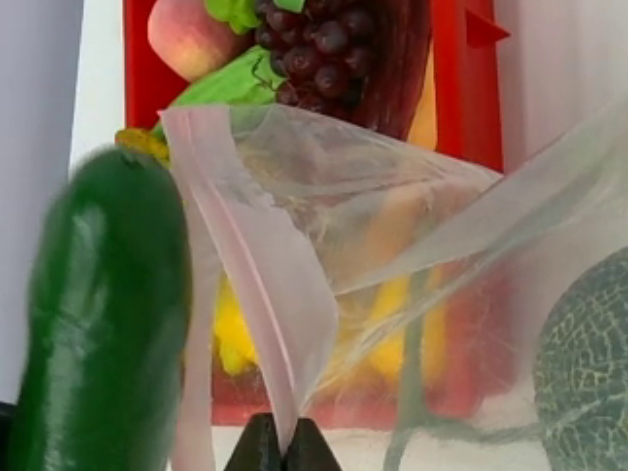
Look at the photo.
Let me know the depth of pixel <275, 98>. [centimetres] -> ~53.2cm.
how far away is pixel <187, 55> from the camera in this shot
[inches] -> ~22.3in.
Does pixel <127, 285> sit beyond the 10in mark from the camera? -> Nope.
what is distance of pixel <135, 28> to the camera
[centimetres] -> ~59.8cm.
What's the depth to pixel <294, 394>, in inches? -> ~5.3in.
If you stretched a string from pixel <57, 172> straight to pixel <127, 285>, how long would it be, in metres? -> ~0.736m.
